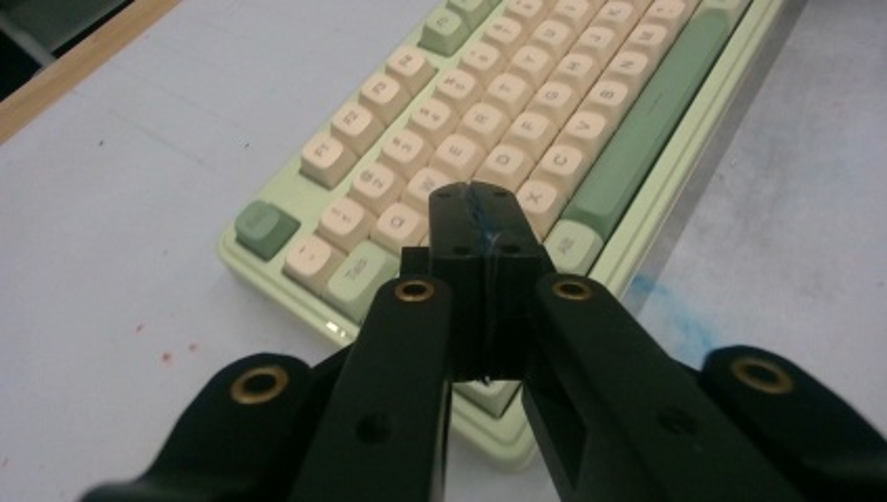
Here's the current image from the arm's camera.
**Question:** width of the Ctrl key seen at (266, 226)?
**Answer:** About 2.0 centimeters.

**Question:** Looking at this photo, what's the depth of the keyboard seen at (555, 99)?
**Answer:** About 18.2 centimeters.

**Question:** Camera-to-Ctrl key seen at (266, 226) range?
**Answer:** About 17.0 centimeters.

